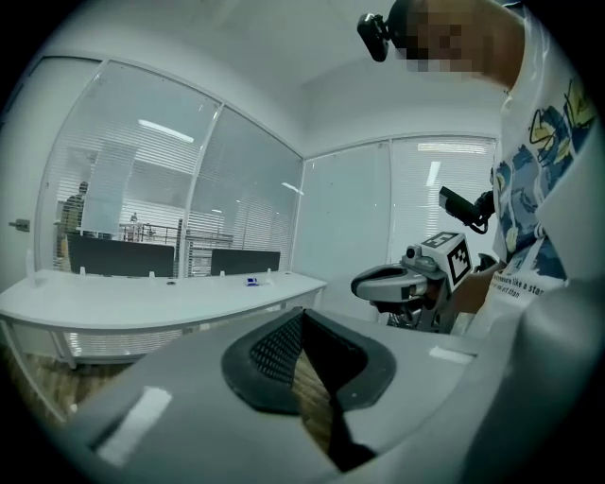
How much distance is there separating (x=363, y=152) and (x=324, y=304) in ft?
5.715

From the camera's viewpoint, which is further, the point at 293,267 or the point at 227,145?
the point at 293,267

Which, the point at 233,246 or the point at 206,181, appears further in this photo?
the point at 233,246

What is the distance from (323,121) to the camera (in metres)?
1.743

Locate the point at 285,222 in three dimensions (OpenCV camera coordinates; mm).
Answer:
(-201, -202, 1742)

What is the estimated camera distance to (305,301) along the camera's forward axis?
4.769ft

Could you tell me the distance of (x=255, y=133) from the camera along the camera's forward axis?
1301 millimetres

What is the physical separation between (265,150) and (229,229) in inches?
37.65

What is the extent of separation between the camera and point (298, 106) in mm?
1746

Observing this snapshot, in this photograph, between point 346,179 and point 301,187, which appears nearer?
point 346,179

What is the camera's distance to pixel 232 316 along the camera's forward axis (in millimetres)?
669

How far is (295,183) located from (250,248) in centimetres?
103.5

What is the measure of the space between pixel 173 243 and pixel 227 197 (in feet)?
1.942

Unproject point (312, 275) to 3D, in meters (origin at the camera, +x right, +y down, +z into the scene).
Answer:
(0.118, 0.423, 1.609)

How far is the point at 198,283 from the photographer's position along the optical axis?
0.897m

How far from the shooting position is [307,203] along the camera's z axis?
69.60 inches

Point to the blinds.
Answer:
[129, 194]

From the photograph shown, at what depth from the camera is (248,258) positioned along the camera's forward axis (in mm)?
1323
